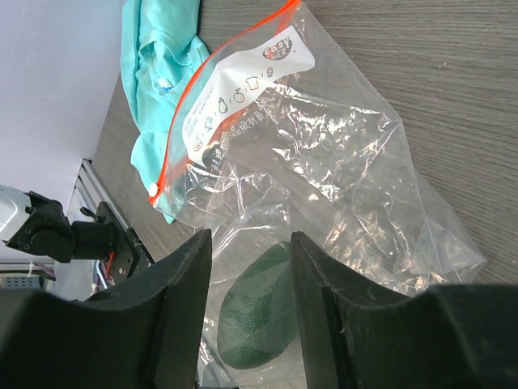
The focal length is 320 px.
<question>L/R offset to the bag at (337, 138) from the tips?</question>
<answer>For the bag at (337, 138): 67 mm right.</answer>
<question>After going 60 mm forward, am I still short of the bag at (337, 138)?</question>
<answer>yes</answer>
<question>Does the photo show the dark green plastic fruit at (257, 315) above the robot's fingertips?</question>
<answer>No.</answer>
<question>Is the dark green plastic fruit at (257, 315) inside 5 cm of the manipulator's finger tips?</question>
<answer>no</answer>
